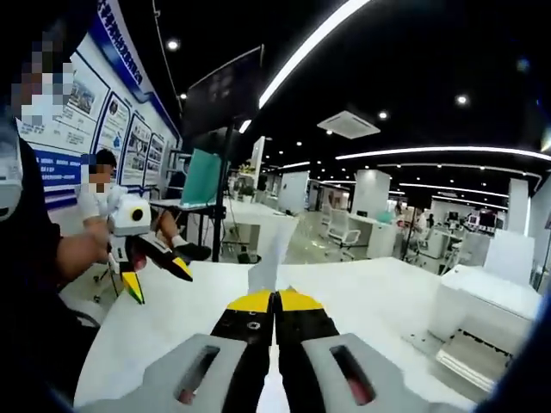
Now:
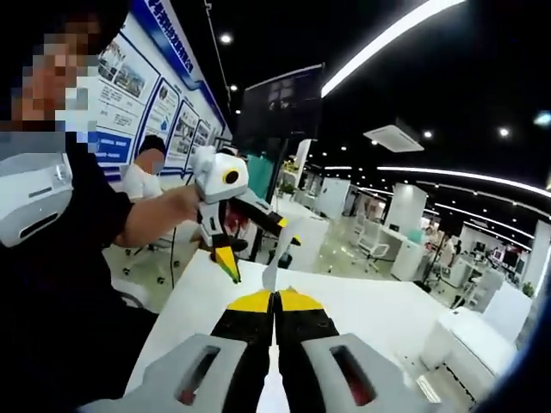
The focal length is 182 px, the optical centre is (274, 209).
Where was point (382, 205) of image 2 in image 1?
[346, 194]
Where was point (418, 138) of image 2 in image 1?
[374, 120]
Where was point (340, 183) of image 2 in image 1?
[299, 176]
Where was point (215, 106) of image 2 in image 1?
[167, 117]
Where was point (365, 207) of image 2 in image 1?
[329, 200]
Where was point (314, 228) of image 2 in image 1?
[279, 224]
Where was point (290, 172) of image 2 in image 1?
[248, 174]
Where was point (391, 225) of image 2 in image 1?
[358, 212]
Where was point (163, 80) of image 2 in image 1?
[112, 94]
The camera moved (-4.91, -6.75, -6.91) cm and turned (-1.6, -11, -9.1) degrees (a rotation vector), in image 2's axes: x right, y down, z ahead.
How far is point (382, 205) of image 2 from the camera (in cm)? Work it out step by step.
In image 1: (346, 194)
Lens distortion: too large to triangulate
Estimated depth ≈ 511.8 cm
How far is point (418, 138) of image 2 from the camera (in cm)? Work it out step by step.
In image 1: (374, 120)
Lens distortion: too large to triangulate
Estimated depth ≈ 225.1 cm
